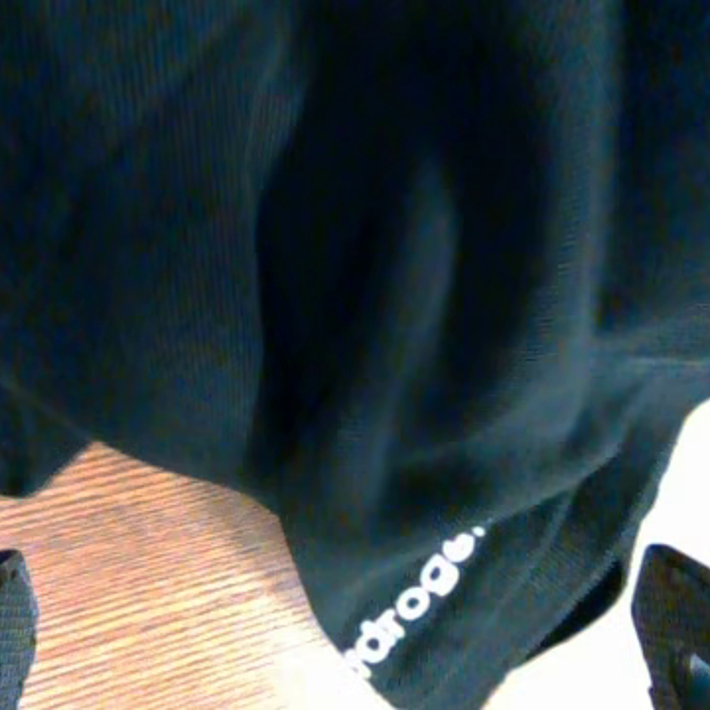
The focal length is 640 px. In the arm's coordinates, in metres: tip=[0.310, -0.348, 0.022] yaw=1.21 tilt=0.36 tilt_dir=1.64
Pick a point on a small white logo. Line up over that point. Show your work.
Small white logo: at (383, 632)
Spot straight below the gripper: (309, 536)
Offset right in the image ≈ 0.016 m
Offset up in the image ≈ -0.027 m
Image right, in the arm's axes = (cos(yaw), sin(yaw)) = (cos(1.21), sin(1.21)) = (0.353, 0.936)
Image up, in the arm's axes = (-sin(yaw), cos(yaw)) = (-0.936, 0.353)
Move = offset right × image right + offset up × image up = 0.016 × (0.353, 0.936) + (-0.027) × (-0.936, 0.353) = (0.031, 0.005) m
Goal = tip + move = (0.310, -0.348) + (0.031, 0.005) = (0.341, -0.343) m
Distance to move = √(0.031² + 0.005²) = 0.031 m
Already lined up (within 0.02 m)? 0.031 ≥ 0.02, so no
